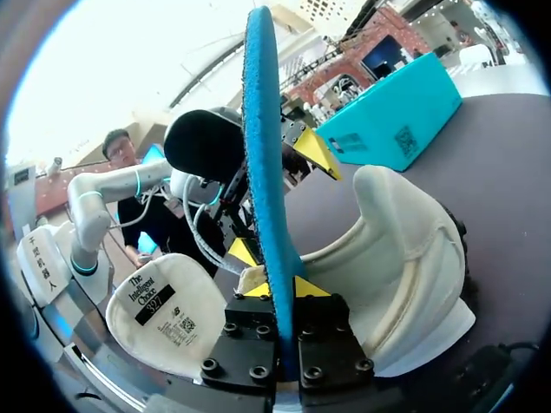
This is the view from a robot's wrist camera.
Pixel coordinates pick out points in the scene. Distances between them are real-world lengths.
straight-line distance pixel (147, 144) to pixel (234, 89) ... 3.90 metres
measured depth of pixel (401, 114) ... 0.22 metres
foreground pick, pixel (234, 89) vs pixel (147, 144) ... pixel (147, 144)
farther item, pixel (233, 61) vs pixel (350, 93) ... pixel (233, 61)
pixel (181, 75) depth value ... 4.71 metres
